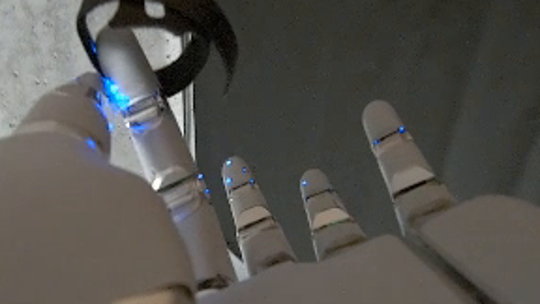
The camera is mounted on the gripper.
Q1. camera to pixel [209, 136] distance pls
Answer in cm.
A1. 96.5cm

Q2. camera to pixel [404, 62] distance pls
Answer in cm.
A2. 60.1cm

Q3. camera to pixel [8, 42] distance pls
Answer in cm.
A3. 70.4cm

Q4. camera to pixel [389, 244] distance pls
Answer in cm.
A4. 7.9cm

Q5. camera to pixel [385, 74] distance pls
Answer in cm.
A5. 62.2cm

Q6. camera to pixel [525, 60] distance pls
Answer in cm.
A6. 50.2cm

